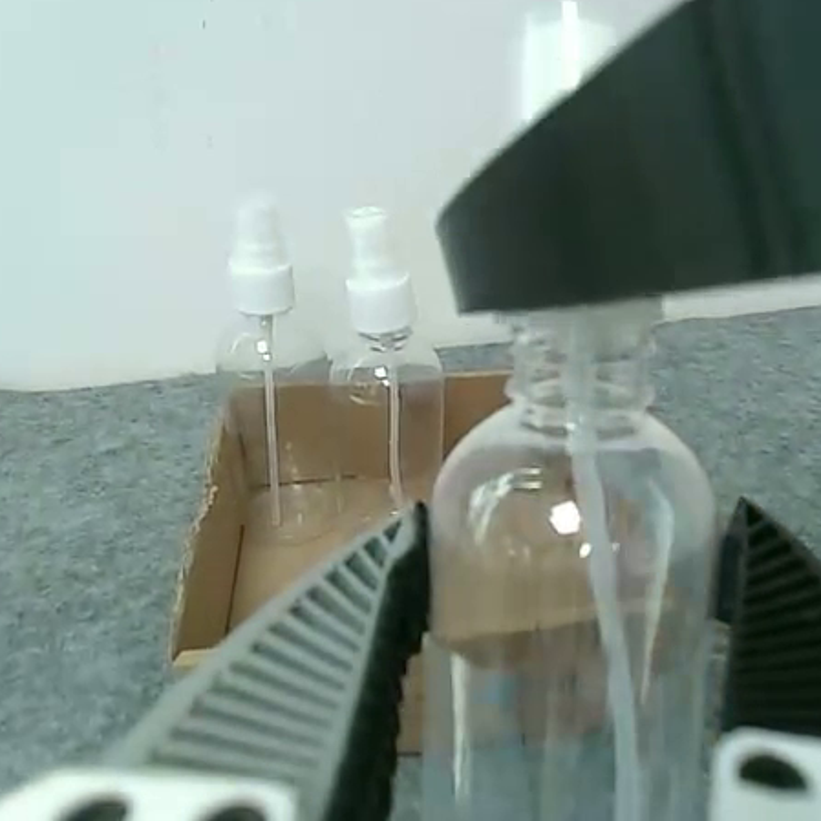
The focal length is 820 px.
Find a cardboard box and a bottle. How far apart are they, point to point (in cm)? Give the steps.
Cardboard box: pixel (233, 569), depth ≈ 32.7 cm
Bottle: pixel (575, 538), depth ≈ 11.5 cm
Difference in the image plane ≈ 13.3 cm
Depth difference = 32.7 − 11.5 = 21.2 cm
Straight-line distance = √(difference in the image plane² + depth difference²) = √(13.3² + 21.2²) = 25.0 cm
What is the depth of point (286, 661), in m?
0.094
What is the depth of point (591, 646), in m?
0.117
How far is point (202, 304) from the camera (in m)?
0.487
